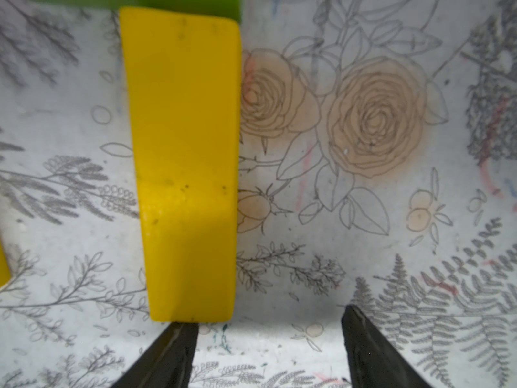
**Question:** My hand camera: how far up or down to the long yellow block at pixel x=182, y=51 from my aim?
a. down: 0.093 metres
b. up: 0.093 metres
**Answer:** b

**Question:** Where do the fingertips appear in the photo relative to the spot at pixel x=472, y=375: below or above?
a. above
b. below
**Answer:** a

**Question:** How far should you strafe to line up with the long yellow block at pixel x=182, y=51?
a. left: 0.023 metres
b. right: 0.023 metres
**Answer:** a

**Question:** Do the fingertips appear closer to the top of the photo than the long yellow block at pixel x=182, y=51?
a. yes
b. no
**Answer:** b

